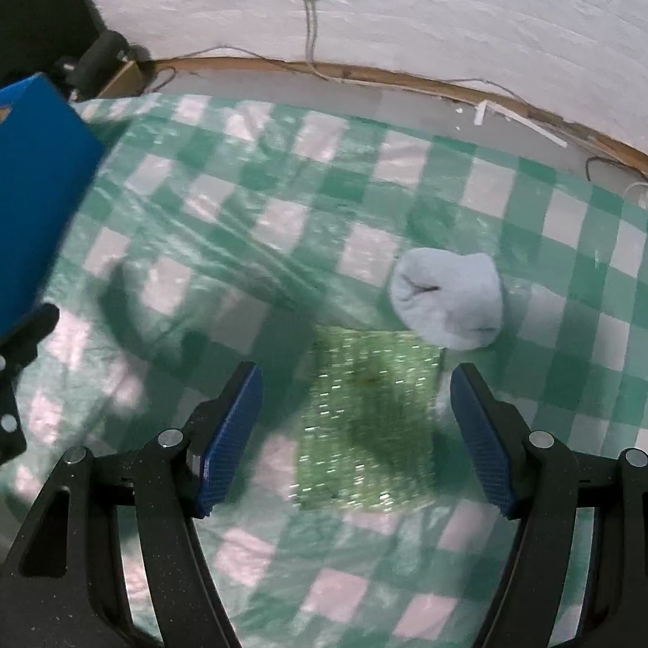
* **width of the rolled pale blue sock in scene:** 6.0 cm
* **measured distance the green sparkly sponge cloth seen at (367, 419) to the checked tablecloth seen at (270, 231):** 12.9 cm
